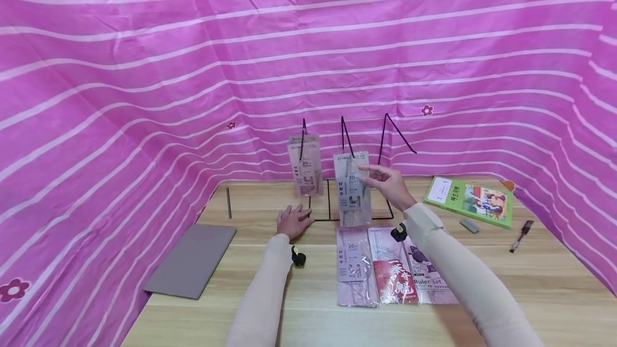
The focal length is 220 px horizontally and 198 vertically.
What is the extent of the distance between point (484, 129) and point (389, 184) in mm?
425

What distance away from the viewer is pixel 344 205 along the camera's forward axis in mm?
572

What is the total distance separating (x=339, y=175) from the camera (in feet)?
1.801

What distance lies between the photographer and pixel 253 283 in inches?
16.89

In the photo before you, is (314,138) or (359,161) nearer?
(359,161)

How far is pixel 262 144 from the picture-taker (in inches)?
30.31

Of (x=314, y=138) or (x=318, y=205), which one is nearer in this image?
(x=314, y=138)

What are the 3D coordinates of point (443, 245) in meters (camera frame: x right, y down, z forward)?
(0.239, 0.145, 0.407)

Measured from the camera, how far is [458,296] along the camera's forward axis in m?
0.375

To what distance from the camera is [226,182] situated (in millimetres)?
870

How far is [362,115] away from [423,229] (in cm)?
39.6

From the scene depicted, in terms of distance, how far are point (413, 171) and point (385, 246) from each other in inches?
13.36

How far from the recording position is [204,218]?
0.725m

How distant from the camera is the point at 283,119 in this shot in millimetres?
659

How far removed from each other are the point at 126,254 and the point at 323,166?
1.850 ft

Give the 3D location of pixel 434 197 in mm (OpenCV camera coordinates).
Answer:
(386, 83, 708)

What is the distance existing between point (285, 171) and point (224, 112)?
29.7 cm

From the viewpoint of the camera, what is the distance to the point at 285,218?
2.115 feet

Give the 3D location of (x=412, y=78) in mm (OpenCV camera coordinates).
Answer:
(263, -276, 589)

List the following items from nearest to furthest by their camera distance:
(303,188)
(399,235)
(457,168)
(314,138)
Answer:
(399,235)
(314,138)
(303,188)
(457,168)

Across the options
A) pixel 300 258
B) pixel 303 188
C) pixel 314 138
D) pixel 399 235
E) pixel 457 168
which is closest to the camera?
pixel 399 235

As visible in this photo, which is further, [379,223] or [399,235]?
[379,223]

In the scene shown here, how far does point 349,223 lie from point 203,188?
0.501 meters
